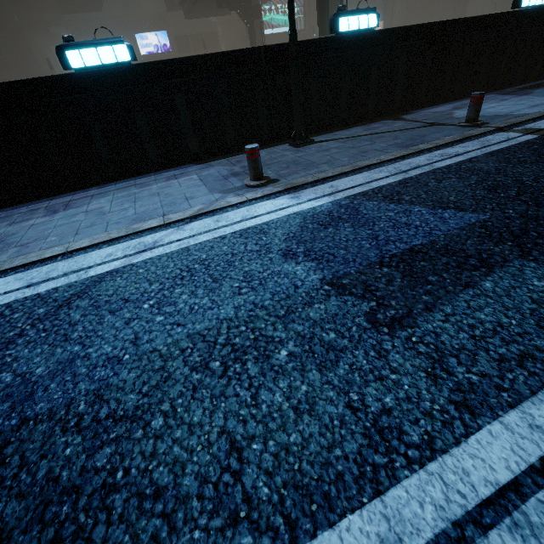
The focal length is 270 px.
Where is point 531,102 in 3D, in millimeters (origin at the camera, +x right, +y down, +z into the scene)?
(6623, -4325, 6938)

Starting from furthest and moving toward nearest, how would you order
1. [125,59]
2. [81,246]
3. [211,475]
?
1. [125,59]
2. [81,246]
3. [211,475]

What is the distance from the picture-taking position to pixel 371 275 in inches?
91.1

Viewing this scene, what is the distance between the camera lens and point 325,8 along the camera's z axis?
1823cm

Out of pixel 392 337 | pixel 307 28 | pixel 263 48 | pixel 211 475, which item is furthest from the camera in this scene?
pixel 307 28

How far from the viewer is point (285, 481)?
124 centimetres

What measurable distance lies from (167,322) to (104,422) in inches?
30.7

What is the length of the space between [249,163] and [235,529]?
4350 mm

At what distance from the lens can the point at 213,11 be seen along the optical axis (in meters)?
31.6

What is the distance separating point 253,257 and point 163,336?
1.16m

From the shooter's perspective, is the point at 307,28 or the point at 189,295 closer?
the point at 189,295

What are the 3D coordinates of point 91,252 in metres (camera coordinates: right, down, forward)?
(-2.30, -0.24, 3.46)

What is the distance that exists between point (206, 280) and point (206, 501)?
1.70m

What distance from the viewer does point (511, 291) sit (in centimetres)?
196

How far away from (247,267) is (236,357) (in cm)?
105

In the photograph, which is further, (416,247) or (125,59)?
(125,59)

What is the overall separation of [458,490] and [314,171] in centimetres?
456

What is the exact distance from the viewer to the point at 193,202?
4352 mm

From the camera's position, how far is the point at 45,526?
1.22 meters

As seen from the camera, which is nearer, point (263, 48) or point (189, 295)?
point (189, 295)

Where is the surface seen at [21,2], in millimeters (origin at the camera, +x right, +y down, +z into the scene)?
(-37790, -40613, 41062)

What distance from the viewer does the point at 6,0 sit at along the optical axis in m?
40.4

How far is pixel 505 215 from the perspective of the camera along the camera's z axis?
280 centimetres
